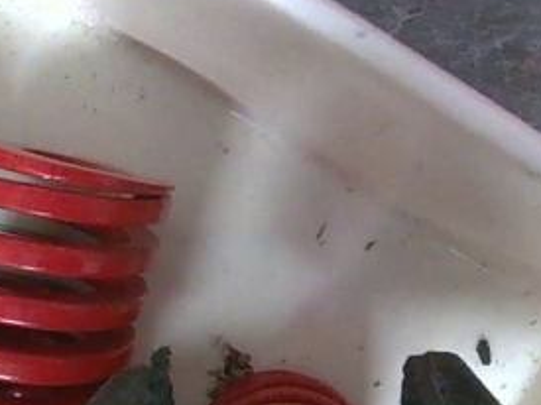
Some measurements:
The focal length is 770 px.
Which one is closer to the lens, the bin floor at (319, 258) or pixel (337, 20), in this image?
pixel (337, 20)
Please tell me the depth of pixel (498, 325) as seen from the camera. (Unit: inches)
around 5.5 in
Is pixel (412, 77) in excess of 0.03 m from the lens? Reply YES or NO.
YES
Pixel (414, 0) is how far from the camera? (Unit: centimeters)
around 13.8 cm
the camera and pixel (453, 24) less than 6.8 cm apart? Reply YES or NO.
NO
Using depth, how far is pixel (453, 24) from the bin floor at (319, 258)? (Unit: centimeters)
around 4.8 cm
